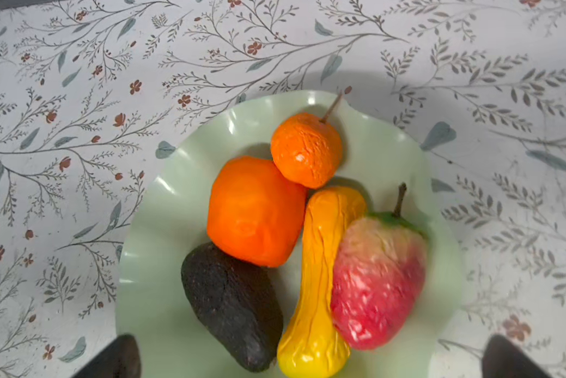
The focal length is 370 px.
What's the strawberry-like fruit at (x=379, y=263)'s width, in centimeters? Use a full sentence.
The strawberry-like fruit at (x=379, y=263) measures 4.9cm across.
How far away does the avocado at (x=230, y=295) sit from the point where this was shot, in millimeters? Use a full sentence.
From the lens, the avocado at (x=230, y=295) is about 241mm away.
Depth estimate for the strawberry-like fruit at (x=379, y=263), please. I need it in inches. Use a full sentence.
The strawberry-like fruit at (x=379, y=263) is at a depth of 7.6in.
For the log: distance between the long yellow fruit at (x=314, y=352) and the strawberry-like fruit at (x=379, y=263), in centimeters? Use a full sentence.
The Euclidean distance from the long yellow fruit at (x=314, y=352) to the strawberry-like fruit at (x=379, y=263) measures 7.1cm.
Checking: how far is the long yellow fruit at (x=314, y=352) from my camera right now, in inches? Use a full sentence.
The distance from the camera to the long yellow fruit at (x=314, y=352) is 8.6in.
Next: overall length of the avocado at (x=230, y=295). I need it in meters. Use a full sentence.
End to end, the avocado at (x=230, y=295) spans about 0.084m.
